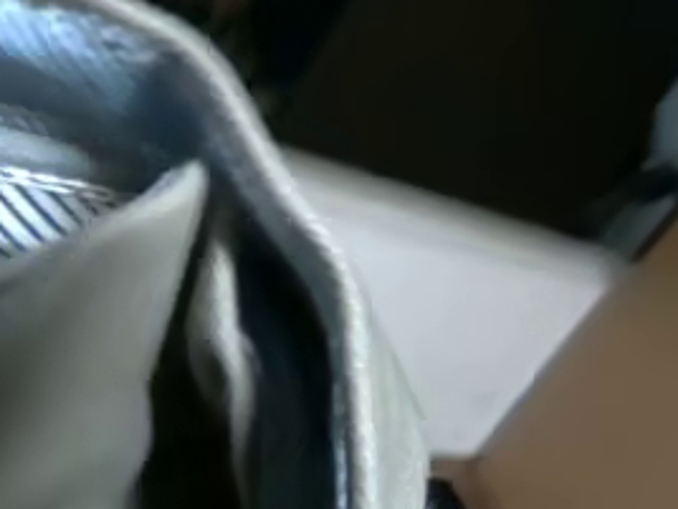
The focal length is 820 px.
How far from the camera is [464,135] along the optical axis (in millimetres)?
1013

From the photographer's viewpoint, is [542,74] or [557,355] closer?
[542,74]

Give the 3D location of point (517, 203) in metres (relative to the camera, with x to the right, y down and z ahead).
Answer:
(0.247, -0.070, 1.123)

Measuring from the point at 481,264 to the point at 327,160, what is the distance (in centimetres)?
25.8

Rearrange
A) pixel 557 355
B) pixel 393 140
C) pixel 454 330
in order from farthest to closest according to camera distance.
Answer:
1. pixel 557 355
2. pixel 454 330
3. pixel 393 140

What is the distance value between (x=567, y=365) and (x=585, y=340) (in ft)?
0.157

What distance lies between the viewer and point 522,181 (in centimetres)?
110.3

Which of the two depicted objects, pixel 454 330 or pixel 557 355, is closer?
pixel 454 330

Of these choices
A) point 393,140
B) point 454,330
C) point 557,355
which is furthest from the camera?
point 557,355

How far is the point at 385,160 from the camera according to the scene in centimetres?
97.8

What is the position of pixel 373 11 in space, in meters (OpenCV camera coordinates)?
(0.037, -0.256, 0.858)

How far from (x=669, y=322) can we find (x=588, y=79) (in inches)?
13.52

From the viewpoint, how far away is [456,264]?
1.026 metres

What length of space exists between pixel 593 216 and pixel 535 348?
0.215 m

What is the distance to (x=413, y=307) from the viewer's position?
103.7 cm

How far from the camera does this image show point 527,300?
113.5 centimetres

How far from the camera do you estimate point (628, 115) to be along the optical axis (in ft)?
3.686

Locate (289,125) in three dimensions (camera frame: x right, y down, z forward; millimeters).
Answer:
(-52, -140, 892)

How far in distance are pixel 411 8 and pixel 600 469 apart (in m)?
0.679

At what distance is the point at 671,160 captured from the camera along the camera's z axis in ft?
3.767

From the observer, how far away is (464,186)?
41.71 inches

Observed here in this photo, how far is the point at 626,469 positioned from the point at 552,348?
0.211 m
